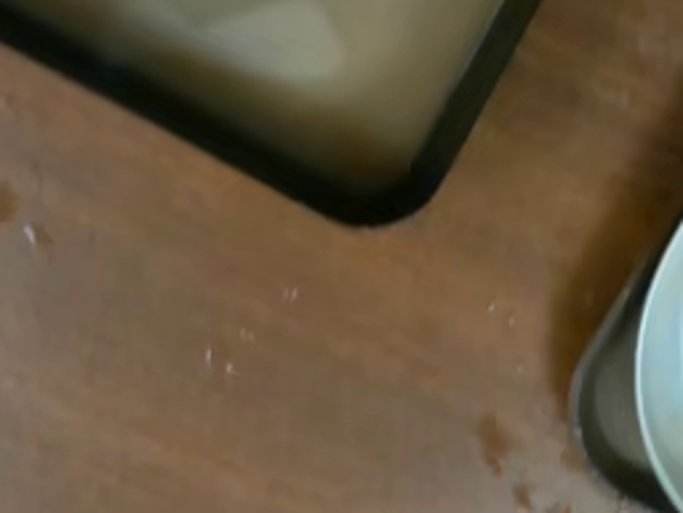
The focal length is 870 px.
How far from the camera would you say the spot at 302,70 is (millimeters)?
300 millimeters

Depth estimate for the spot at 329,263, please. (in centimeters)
31.4 centimeters

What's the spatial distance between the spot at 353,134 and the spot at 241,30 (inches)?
2.0 inches

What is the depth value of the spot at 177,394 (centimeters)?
32.5 centimeters

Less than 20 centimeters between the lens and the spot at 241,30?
no

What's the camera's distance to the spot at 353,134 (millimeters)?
302 millimeters

